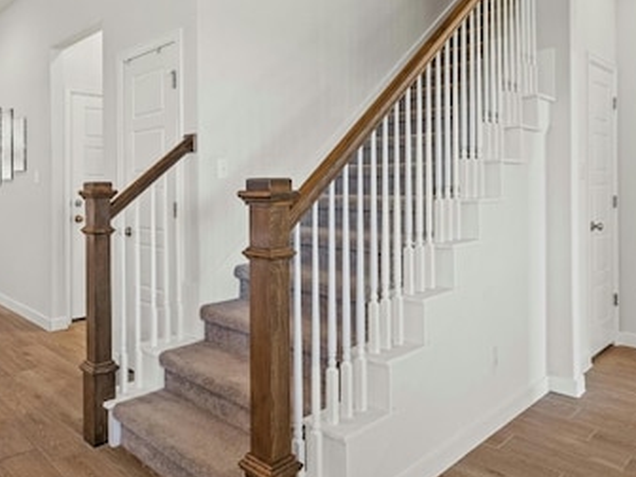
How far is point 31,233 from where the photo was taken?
4635 mm

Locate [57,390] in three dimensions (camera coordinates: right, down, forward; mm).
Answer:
(-1557, 906, 3141)

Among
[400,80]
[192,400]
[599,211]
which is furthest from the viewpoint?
[599,211]

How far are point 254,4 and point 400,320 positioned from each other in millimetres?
1966

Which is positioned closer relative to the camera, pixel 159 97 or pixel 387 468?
pixel 387 468

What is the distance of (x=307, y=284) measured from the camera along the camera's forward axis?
278 centimetres

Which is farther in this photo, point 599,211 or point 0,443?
point 599,211

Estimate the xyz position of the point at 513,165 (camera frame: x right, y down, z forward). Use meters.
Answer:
(1.03, -0.41, 3.19)

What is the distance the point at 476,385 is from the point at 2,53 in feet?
16.9

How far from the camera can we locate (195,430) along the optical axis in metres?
2.35

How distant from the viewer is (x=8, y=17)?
482 cm

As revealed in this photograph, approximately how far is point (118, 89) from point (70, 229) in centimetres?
161

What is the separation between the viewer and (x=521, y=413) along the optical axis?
3253mm

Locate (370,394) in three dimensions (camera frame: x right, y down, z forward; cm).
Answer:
(18, 58, 221)

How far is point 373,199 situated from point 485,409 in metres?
1.38

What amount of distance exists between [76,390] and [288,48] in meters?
2.45

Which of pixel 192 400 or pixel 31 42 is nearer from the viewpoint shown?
pixel 192 400

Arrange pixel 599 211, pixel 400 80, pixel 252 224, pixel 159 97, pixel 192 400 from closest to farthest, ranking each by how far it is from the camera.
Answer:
pixel 252 224
pixel 400 80
pixel 192 400
pixel 159 97
pixel 599 211

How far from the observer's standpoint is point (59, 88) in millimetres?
4254

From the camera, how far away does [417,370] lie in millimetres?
2344

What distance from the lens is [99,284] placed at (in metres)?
2.52

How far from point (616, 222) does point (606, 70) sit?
1129 millimetres

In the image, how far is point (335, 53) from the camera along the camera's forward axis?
12.1ft
